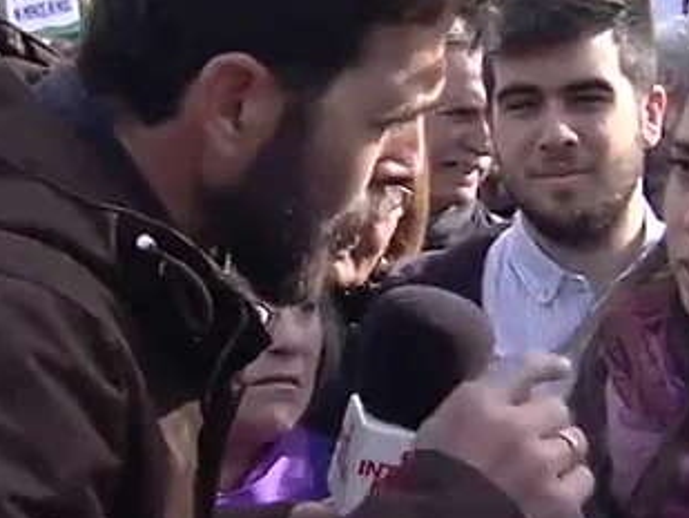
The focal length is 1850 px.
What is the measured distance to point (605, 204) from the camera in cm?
373

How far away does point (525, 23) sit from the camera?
3844 mm

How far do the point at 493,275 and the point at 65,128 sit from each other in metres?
2.31

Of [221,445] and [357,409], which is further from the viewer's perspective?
[357,409]

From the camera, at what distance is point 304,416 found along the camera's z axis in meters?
3.02

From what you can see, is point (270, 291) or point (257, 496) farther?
point (257, 496)

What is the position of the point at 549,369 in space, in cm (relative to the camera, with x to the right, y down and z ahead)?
(18, 10, 164)

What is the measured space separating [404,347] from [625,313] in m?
0.33

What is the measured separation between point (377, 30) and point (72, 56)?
0.35m

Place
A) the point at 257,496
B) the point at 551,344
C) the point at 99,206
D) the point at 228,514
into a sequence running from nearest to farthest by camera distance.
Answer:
the point at 99,206 → the point at 228,514 → the point at 257,496 → the point at 551,344

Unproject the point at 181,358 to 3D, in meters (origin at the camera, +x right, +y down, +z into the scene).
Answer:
(-0.13, 0.08, 1.54)

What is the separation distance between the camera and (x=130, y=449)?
1.46 metres

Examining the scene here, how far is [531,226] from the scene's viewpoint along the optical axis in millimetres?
3748

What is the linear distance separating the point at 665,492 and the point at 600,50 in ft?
5.83

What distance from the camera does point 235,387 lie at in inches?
68.2

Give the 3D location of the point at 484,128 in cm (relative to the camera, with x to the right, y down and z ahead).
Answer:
(35, -33, 462)

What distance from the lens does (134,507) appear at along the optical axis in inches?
58.1

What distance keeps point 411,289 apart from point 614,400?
312 millimetres

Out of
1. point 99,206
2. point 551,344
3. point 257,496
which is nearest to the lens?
point 99,206

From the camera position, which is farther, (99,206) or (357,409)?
(357,409)

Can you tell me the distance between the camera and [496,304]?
3.71 metres

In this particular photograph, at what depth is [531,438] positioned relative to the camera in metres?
1.54

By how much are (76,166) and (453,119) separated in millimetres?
3136
